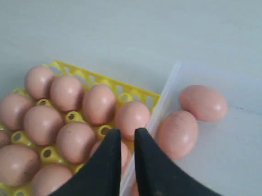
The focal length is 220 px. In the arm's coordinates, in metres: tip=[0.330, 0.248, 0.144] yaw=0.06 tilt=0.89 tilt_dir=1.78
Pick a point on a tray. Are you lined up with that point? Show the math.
Tray: at (102, 79)
Going straight down, the gripper lands at: (146, 182)
Error right in the picture ≈ -0.053 m
Error up in the picture ≈ 0.128 m
Picture right, in the arm's axes = (cos(yaw), sin(yaw)) = (cos(0.06), sin(0.06)) = (0.998, 0.060)
Picture up, in the arm's axes = (-sin(yaw), cos(yaw)) = (-0.060, 0.998)
Move = error right × picture right + error up × picture up = -0.053 × (0.998, 0.060) + 0.128 × (-0.060, 0.998) = (-0.061, 0.125) m
New position = tip + move = (0.330, 0.248) + (-0.061, 0.125) = (0.269, 0.373) m
Distance to move = √((-0.061)² + 0.125²) = 0.139 m
Lined up (within 0.02 m)? 0.139 ≥ 0.02, so no
